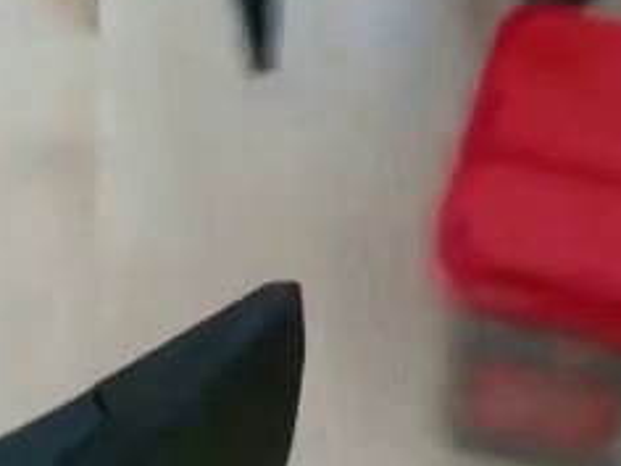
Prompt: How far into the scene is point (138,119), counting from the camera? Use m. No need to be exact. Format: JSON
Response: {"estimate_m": 0.26}

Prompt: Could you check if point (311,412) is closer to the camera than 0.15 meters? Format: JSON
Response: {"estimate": false}

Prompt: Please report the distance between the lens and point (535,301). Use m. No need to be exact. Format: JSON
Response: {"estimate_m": 0.13}

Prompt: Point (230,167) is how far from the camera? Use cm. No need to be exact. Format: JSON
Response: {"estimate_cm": 25}

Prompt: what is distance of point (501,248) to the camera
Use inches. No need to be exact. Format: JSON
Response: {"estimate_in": 5}

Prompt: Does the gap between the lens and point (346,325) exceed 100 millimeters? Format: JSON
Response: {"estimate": true}

